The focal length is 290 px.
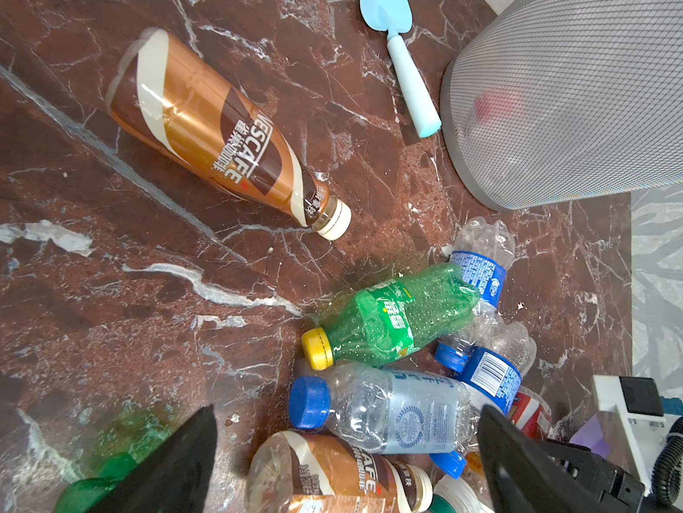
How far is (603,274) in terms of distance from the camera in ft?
1.811

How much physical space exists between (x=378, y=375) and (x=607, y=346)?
565mm

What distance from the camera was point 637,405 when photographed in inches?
10.35

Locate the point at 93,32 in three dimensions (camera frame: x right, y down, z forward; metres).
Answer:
(-0.164, -0.138, 0.197)

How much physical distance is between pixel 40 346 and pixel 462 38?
51.9 centimetres

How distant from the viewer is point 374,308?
23.0 cm

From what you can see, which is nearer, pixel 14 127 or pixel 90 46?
pixel 14 127

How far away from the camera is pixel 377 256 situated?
0.293 metres

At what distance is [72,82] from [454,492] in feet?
1.399

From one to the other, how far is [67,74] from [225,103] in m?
0.108

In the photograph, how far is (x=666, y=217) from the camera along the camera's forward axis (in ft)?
2.124

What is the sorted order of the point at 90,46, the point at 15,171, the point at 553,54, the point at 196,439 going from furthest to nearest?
1. the point at 553,54
2. the point at 90,46
3. the point at 15,171
4. the point at 196,439

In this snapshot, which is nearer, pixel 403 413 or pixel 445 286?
pixel 403 413

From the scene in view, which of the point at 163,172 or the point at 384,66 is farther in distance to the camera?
the point at 384,66

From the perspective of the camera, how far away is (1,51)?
0.174 meters

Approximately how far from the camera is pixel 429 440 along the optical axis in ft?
0.762

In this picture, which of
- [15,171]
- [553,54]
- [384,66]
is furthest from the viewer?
[384,66]

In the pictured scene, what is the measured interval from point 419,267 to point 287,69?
221 millimetres

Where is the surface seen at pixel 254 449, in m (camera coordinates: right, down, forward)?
(-0.065, 0.134, 0.220)

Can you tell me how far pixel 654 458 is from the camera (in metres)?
0.245

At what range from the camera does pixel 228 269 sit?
0.732 feet

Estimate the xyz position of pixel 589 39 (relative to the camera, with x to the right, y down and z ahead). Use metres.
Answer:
(0.197, -0.161, 0.230)

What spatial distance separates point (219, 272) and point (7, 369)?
4.63 inches
